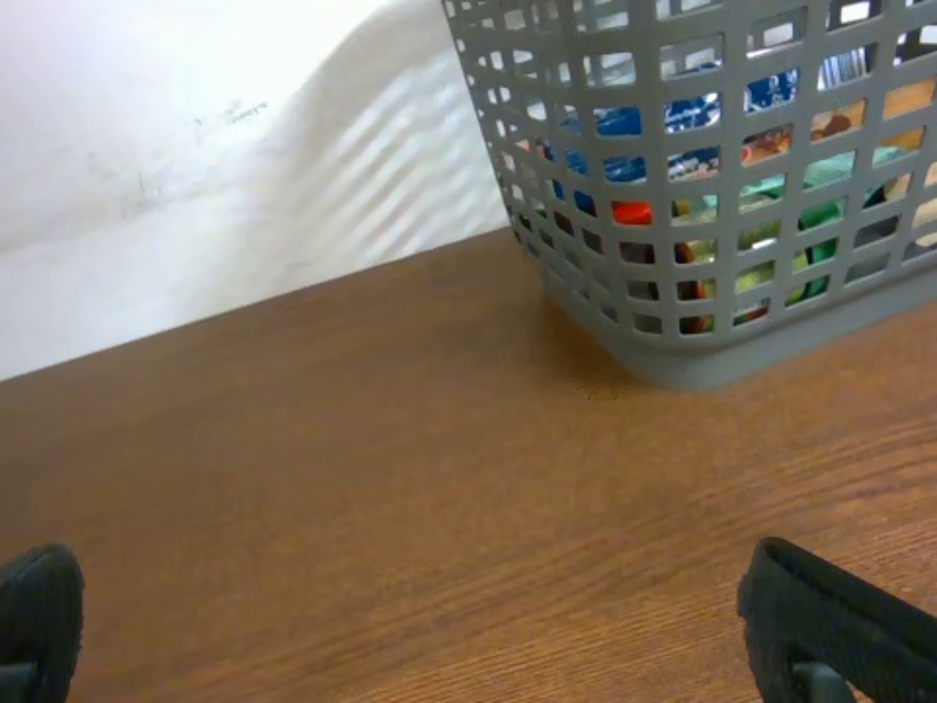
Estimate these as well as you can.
How should I move — left/right, up/down — so the gripper aims at the basket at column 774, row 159 (centimetres)? No need to be exact. Leave out the unit. Use signs: + is right and down. [15, -3]
How far away along the pointing direction is the basket from the gripper fingertips (centimetres)? No need to be exact. Leave out the unit. 21
